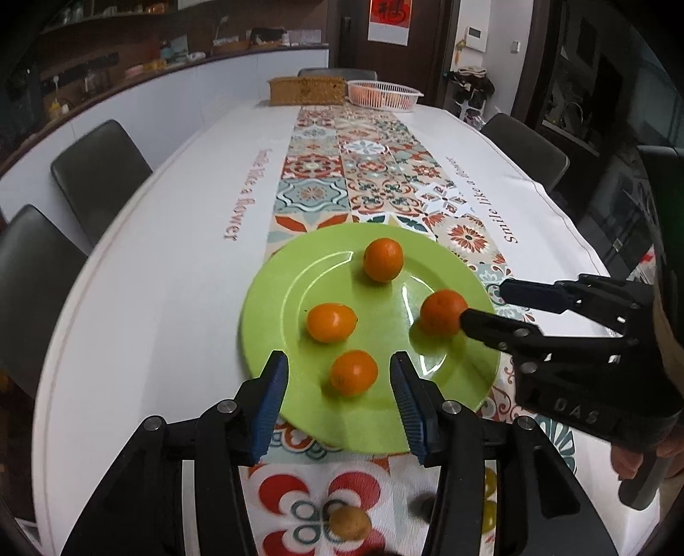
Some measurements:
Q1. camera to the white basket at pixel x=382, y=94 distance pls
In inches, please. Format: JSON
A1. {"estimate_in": 26.4}

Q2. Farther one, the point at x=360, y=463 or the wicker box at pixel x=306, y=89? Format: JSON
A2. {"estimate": "wicker box at pixel x=306, y=89"}

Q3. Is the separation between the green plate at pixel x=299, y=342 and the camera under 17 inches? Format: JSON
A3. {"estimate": true}

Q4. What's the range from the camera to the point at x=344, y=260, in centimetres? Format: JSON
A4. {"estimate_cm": 25.7}

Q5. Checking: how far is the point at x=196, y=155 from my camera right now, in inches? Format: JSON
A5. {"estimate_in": 17.8}

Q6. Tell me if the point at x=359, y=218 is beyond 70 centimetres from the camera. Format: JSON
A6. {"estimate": false}

